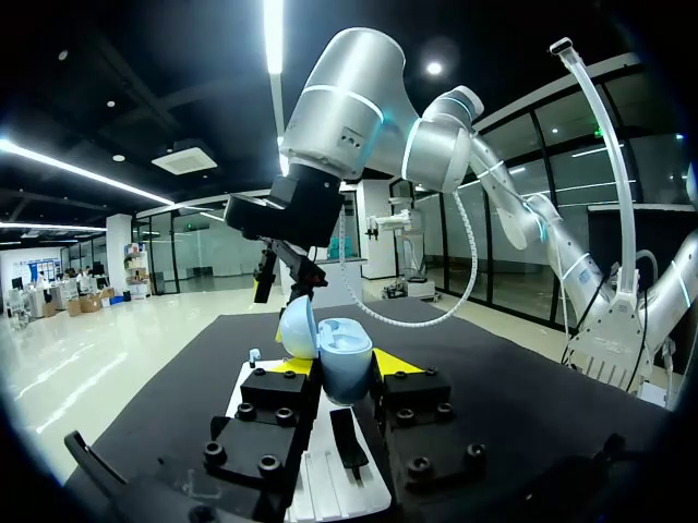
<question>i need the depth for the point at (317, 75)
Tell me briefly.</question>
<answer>The distance from the camera to the point at (317, 75) is 17.1 centimeters.</answer>
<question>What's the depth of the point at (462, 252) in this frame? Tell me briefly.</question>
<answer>In this image, the depth of the point at (462, 252) is roughly 308.1 centimeters.</answer>
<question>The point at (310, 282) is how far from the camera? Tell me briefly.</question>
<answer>The distance from the camera to the point at (310, 282) is 21.7 centimeters.</answer>
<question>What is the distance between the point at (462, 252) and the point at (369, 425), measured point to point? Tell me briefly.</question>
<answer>Measured in 3D, the distance from the point at (462, 252) to the point at (369, 425) is 330.2 centimeters.</answer>
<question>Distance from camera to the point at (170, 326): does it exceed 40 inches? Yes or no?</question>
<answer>Yes</answer>
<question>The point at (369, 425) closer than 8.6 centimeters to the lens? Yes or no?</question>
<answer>No</answer>
